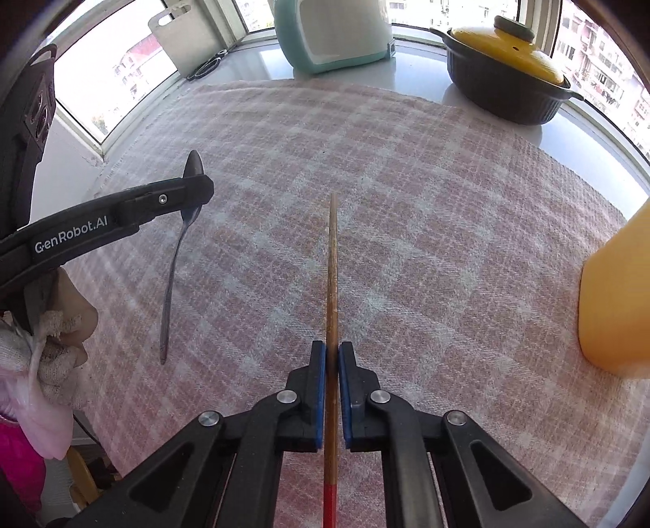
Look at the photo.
measured depth of the point at (142, 180)	25.7cm.
depth separation the point at (406, 383) to the point at (378, 156)	5.2cm.
the point at (298, 87) camera depth	24.7cm.
